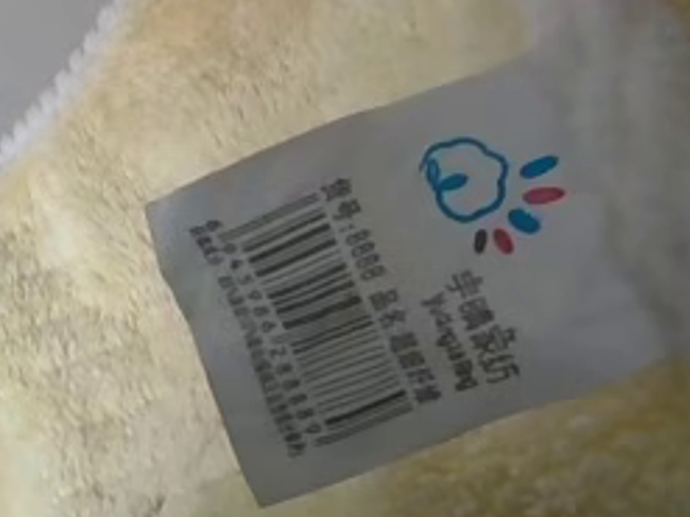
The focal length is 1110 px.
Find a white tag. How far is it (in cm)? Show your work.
Pixel: (395, 280)
Endpoints: (200, 351), (602, 206)
Apparent span = √((602 − 200)² + (351 − 206)²) = 427 px
True span ≈ 3.4 cm
Depth = focal length × true span / apparent span = 1110 × 3.4 / 427 = 8.8 cm
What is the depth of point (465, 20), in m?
0.100
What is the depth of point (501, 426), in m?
0.089
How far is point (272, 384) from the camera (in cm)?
9.2
